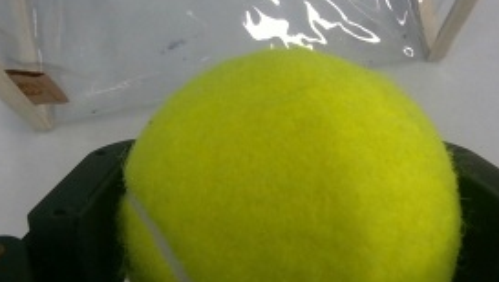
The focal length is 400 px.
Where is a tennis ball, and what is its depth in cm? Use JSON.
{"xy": [289, 213], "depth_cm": 6.6}
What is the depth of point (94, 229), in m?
0.075
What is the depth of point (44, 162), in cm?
23.4
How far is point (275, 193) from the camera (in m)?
0.067
